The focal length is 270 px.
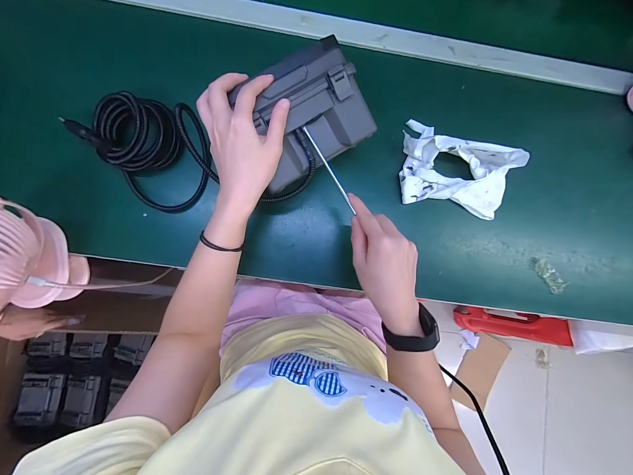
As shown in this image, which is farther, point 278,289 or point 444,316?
point 444,316

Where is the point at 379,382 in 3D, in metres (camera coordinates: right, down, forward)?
(0.065, 0.149, 0.273)

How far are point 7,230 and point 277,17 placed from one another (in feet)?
1.54

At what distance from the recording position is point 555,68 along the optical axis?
1.591 ft

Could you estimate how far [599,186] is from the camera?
467mm

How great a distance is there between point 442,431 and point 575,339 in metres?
0.60

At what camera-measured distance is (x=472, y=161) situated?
16.60 inches

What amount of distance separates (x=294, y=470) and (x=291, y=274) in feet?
0.85

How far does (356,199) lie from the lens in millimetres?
341

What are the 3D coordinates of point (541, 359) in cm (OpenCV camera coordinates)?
(89.8, 48.5, 105.9)

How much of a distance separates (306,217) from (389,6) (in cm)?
91.9

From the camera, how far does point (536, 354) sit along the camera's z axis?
41.90 inches

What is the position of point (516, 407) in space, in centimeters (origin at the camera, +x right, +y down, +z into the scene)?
(86.1, 73.1, 114.7)

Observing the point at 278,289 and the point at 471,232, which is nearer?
the point at 471,232

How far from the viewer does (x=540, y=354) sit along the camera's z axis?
3.473 ft

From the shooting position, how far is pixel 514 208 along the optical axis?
0.44 m

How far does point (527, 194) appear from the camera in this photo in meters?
0.45

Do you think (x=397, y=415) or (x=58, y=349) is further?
(x=58, y=349)

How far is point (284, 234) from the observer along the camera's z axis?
419mm

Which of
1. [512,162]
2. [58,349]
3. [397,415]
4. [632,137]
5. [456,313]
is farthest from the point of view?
[456,313]

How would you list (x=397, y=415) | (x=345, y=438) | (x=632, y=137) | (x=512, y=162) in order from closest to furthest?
(x=345, y=438), (x=397, y=415), (x=512, y=162), (x=632, y=137)

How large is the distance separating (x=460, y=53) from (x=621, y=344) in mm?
761

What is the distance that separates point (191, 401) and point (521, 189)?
56.0 cm
